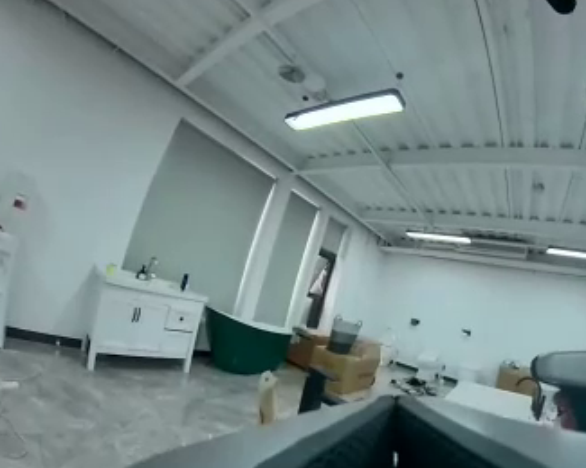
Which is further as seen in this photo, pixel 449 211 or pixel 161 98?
pixel 449 211

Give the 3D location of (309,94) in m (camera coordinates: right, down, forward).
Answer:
(0.097, -1.353, 2.571)

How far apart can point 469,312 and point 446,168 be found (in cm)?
289.9

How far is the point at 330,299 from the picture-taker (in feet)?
16.012

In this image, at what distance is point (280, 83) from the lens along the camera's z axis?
2.562 meters

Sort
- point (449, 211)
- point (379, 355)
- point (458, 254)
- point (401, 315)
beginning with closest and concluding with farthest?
point (379, 355), point (449, 211), point (458, 254), point (401, 315)

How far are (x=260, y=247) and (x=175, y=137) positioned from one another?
169.4 cm

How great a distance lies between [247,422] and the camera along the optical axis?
1.908 meters

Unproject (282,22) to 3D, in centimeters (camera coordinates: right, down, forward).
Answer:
(-17.9, -157.1, 185.6)

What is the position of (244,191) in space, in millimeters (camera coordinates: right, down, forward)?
(-643, -551, 3717)

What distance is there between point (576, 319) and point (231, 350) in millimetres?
5242

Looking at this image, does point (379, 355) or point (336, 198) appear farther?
point (336, 198)

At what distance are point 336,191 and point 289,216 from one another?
87.0cm

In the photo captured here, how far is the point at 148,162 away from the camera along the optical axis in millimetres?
2817

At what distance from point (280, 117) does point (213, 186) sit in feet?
3.654

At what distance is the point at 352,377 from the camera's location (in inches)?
115.76

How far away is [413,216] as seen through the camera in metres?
4.167

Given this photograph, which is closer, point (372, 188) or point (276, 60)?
point (276, 60)

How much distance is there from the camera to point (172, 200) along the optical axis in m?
3.068

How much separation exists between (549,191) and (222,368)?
4.243 meters

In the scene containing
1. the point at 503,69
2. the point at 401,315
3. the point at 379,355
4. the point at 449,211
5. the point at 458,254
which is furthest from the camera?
the point at 401,315

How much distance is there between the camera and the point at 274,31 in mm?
1854

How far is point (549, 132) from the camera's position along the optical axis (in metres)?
1.540
